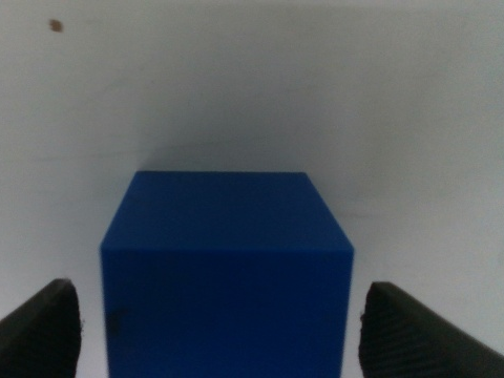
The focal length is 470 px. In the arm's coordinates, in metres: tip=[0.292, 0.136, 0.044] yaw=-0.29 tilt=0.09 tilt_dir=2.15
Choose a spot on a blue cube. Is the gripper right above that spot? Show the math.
Blue cube: pixel (227, 275)
Where the gripper would land: (221, 314)
Error right in the picture: about 0.001 m
Error up in the picture: about 0.016 m
Picture right, in the arm's axes = (cos(yaw), sin(yaw)) = (cos(-0.29), sin(-0.29)) = (0.958, -0.286)
Picture up, in the arm's axes = (-sin(yaw), cos(yaw)) = (0.286, 0.958)
Move = error right * picture right + error up * picture up = 0.001 * (0.958, -0.286) + 0.016 * (0.286, 0.958) = (0.006, 0.015) m
New position = tip + move = (0.292, 0.136) + (0.006, 0.015) = (0.298, 0.151) m
Length of the move = sqrt(0.006^2 + 0.015^2) = 0.016 m
Lined up (within 0.02 m)? 0.016 < 0.02, so yes
